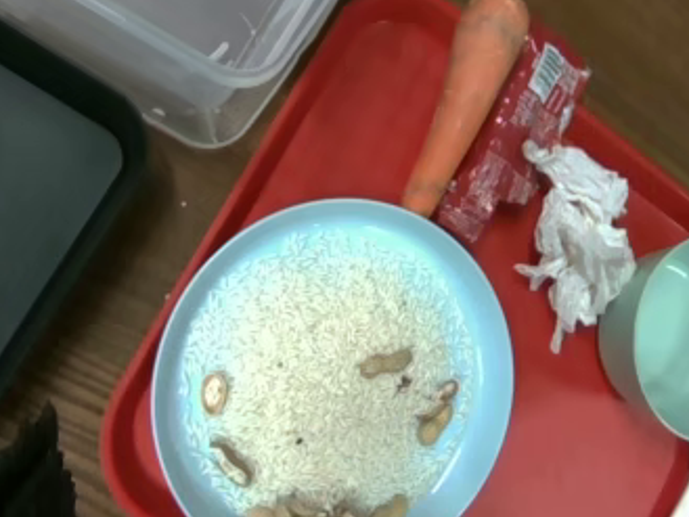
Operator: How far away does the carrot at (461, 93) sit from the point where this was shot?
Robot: I'd say 13.6 in.
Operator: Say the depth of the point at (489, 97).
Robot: Maybe 13.7 in.
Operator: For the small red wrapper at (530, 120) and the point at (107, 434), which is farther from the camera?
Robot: Probably the small red wrapper at (530, 120).
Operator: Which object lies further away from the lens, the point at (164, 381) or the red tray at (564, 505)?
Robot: The red tray at (564, 505) is further.
